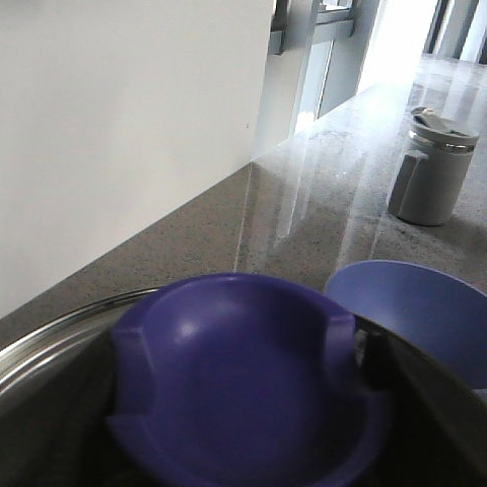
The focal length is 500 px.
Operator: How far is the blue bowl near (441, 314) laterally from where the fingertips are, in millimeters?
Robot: 172 mm right
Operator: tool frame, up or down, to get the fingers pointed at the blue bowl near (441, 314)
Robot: down
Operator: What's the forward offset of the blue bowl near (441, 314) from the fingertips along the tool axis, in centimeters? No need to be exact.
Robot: about 28 cm
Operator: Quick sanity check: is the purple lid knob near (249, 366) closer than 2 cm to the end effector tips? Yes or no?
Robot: yes
